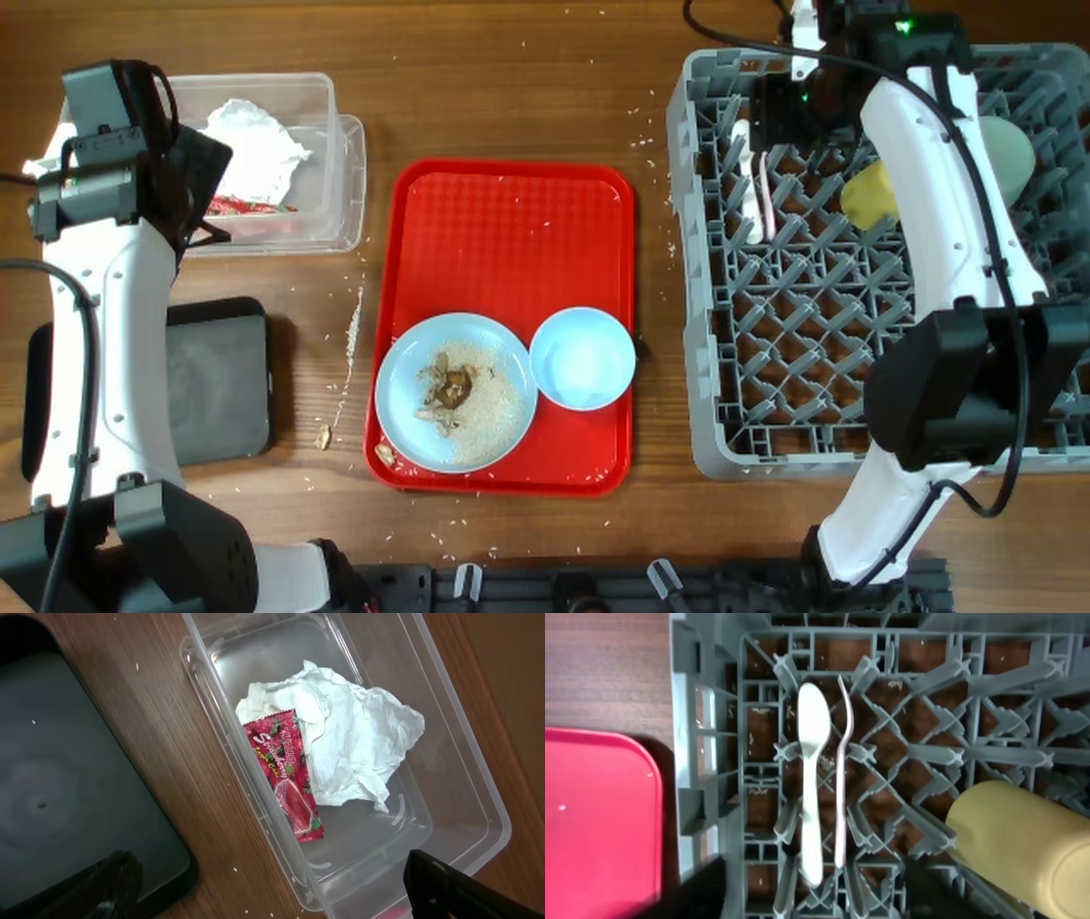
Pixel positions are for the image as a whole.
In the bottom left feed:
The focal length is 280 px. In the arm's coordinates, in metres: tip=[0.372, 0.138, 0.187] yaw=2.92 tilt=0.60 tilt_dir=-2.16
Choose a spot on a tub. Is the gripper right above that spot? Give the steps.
Tub: pixel (476, 800)
Where the gripper would land: (225, 816)
Error right in the picture ≈ 0.225 m
Error up in the picture ≈ 0.020 m
Picture right, in the arm's axes = (cos(yaw), sin(yaw)) = (cos(2.92), sin(2.92)) = (-0.976, 0.220)
Picture up, in the arm's axes = (-sin(yaw), cos(yaw)) = (-0.220, -0.976)
Move = error right × picture right + error up × picture up = 0.225 × (-0.976, 0.220) + 0.020 × (-0.220, -0.976) = (-0.224, 0.030) m
Goal = tip + move = (0.372, 0.138) + (-0.224, 0.030) = (0.148, 0.168) m
Distance to move = √((-0.224)² + 0.030²) = 0.226 m
Lined up (within 0.02 m)? 0.226 ≥ 0.02, so no
